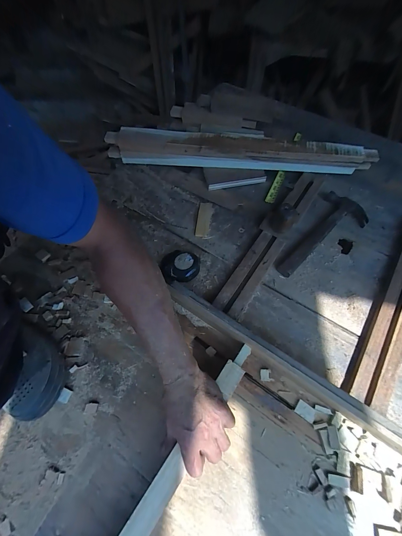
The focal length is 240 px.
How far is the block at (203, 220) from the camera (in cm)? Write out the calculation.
Edges: (207, 202), (200, 237)
True span ≈ 8.7 cm
Span in pixels = √((207 - 200)² + (237 - 202)²) = 36 px
Depth = focal length × true span / span in pixels = 240 × 8.7 / 36 = 58.0 cm
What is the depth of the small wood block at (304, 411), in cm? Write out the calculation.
Edges: (296, 404), (315, 418)
True span ≈ 3.8 cm
Span in pixels = √((315 - 296)² + (418 - 404)²) = 24 px
Depth = focal length × true span / span in pixels = 240 × 3.8 / 24 = 38.0 cm
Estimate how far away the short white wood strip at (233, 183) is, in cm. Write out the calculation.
Edges: (208, 188), (266, 179)
True span ≈ 15.5 cm
Span in pixels = √((266 - 208)² + (188 - 179)²) = 59 px
Depth = focal length × true span / span in pixels = 240 × 15.5 / 59 = 63.1 cm
